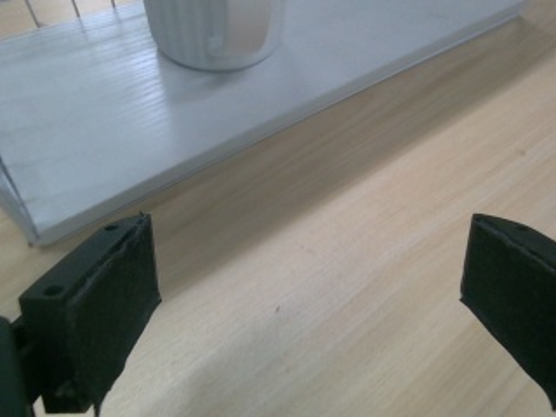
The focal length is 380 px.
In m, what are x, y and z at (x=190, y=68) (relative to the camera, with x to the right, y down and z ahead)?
(-0.052, -0.082, 0.221)

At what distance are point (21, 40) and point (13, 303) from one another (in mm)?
169

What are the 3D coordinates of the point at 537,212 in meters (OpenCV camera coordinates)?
(0.136, 0.002, 0.198)

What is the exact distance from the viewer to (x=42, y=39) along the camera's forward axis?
22.9 centimetres

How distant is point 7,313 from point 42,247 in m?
0.03

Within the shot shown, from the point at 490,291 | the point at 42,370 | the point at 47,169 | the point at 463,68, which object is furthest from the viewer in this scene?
the point at 463,68

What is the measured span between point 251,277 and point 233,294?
1.1cm

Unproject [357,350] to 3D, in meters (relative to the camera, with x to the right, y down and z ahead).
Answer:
(0.031, 0.056, 0.149)

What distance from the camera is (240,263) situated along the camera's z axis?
0.547 feet

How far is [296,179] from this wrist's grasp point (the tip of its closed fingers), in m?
0.09

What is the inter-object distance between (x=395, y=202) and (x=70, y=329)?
165 millimetres

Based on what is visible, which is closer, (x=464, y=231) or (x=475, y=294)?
(x=475, y=294)

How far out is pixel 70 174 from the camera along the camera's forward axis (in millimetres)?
170

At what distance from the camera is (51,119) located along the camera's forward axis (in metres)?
0.19

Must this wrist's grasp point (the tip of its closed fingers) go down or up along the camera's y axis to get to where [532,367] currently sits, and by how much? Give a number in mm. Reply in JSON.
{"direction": "down", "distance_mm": 24}

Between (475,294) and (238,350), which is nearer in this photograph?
(475,294)

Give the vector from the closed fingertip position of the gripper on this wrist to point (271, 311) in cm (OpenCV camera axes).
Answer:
(-1.0, 3.5, 4.2)

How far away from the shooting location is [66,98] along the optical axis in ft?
0.65

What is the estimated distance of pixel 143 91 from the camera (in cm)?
20.6

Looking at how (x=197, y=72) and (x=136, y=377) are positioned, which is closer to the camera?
(x=136, y=377)

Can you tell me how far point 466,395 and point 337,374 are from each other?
0.161ft

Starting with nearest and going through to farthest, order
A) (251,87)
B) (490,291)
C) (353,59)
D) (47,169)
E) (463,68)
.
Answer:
(490,291)
(47,169)
(251,87)
(353,59)
(463,68)

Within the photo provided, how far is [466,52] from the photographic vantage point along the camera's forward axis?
0.28m

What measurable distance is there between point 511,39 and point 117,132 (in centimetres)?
30.6

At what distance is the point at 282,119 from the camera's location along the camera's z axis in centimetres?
20.6

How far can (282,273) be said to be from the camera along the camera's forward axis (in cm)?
16.6

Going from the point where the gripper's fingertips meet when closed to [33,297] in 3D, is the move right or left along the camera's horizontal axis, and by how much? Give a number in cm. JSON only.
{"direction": "left", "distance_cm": 4.7}
